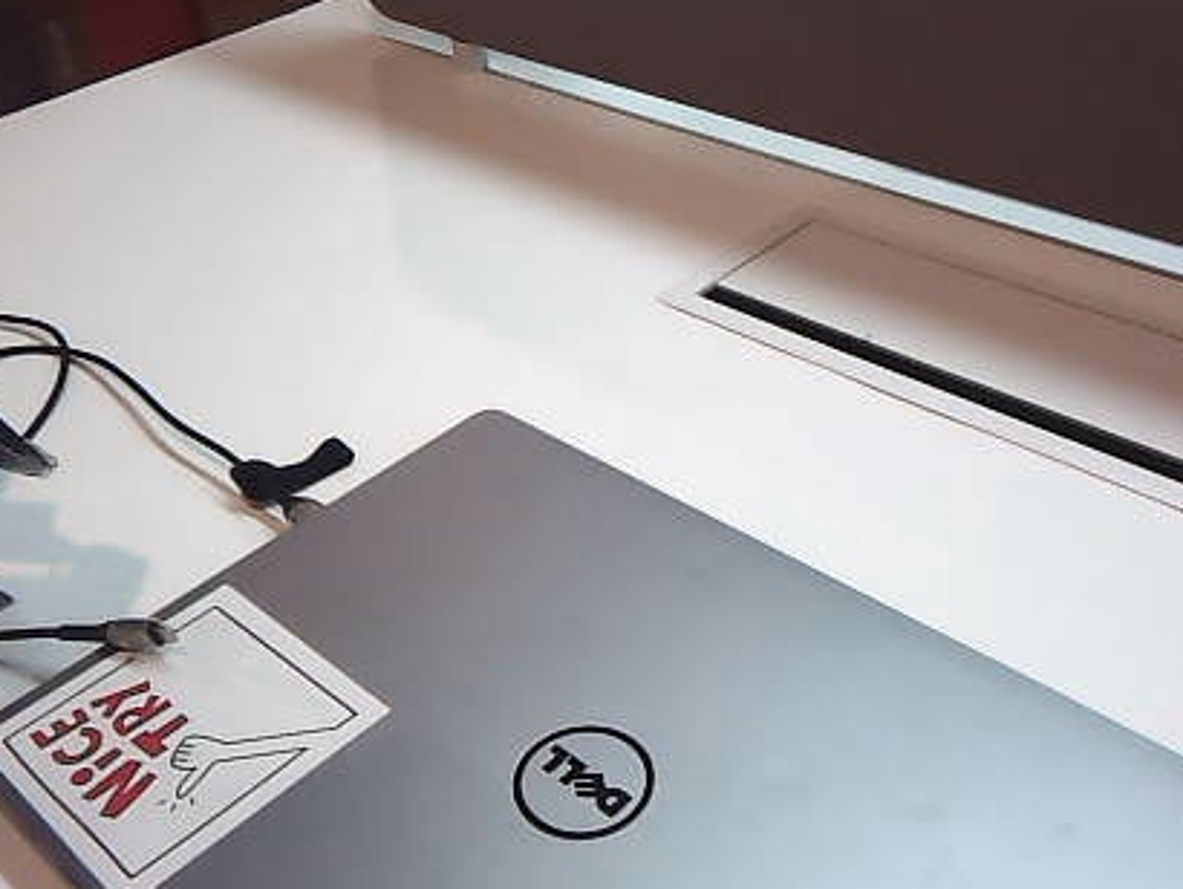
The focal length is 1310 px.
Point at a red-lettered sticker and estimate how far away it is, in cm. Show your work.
Location: (180, 731)
Endpoints: (46, 824), (296, 638)
Apparent span = √((296 - 46)² + (824 - 638)²) = 312 px
Real span ≈ 9.0 cm
Depth = focal length · real span / apparent span = 1310 · 9.0 / 312 = 37.8 cm
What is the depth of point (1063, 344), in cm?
56.5
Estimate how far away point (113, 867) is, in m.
0.360
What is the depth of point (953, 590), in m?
0.451
